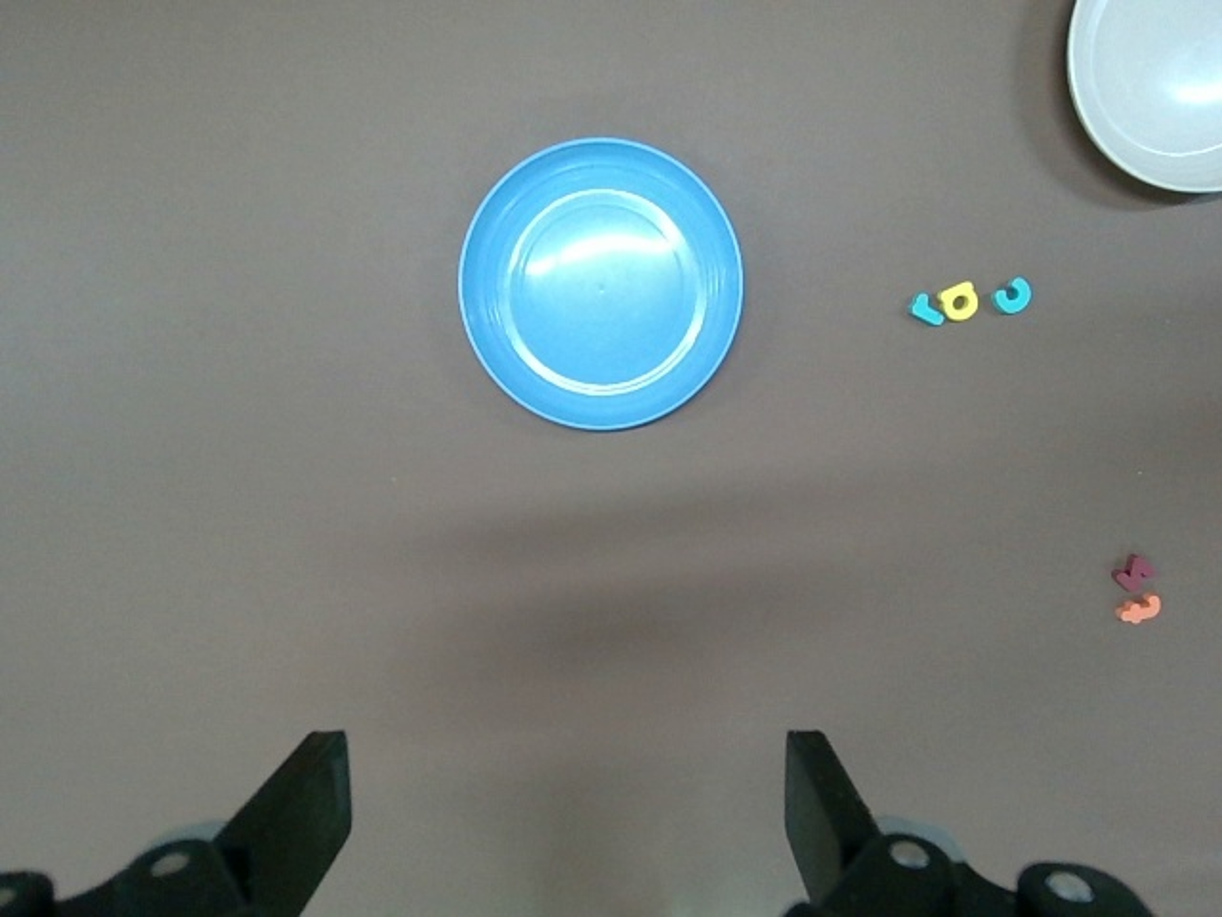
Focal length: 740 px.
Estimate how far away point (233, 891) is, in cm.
9.9
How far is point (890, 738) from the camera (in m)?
0.60
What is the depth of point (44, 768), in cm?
60.6
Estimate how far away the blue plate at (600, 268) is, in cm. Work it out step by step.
True size: about 19.9 cm
Edge pixels: (600, 138), (600, 428)
Apparent size = 428 - 138 = 290 px
Depth = focal length * true size / apparent size = 740 * 19.9 / 290 = 50.8 cm
